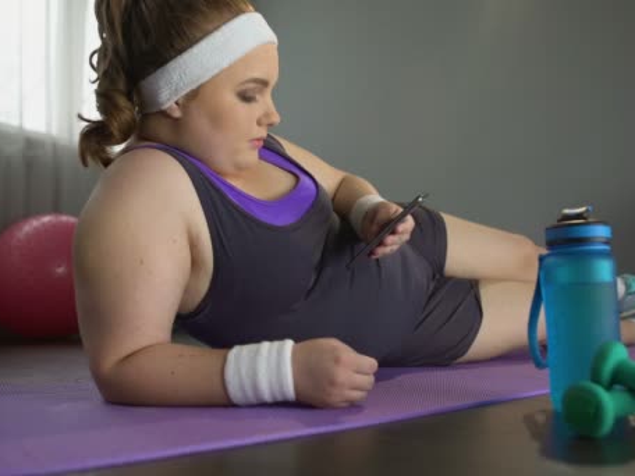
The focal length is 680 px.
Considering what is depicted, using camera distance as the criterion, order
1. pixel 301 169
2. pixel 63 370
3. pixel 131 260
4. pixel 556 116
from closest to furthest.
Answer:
pixel 131 260
pixel 301 169
pixel 63 370
pixel 556 116

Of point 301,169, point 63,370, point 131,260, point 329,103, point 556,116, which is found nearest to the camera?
point 131,260

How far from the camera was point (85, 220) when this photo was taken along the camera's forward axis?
2.70 ft

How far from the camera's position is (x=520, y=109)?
9.42 feet

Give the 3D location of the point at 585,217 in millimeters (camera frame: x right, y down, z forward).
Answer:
(273, -21, 677)

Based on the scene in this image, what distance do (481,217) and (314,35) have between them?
134cm

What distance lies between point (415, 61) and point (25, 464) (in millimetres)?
2868

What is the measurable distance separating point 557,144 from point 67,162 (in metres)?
2.07

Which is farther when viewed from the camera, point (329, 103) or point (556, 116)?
point (329, 103)

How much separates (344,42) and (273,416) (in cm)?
292

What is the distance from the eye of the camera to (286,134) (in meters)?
3.58

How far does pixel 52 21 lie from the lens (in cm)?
289

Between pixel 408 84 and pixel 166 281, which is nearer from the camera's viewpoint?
pixel 166 281

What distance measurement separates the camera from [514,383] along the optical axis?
37.0 inches

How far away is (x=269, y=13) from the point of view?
3.68 meters

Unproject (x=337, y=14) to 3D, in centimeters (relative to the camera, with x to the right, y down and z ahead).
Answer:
(10, -114, 345)

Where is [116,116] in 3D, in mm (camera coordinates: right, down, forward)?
(-262, -159, 900)

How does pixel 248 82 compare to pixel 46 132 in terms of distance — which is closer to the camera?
pixel 248 82

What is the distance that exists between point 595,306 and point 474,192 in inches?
92.8

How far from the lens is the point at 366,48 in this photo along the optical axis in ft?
10.9

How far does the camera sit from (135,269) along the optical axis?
78 cm

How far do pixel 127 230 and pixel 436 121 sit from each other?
8.15 feet

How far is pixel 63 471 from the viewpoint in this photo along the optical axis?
578mm
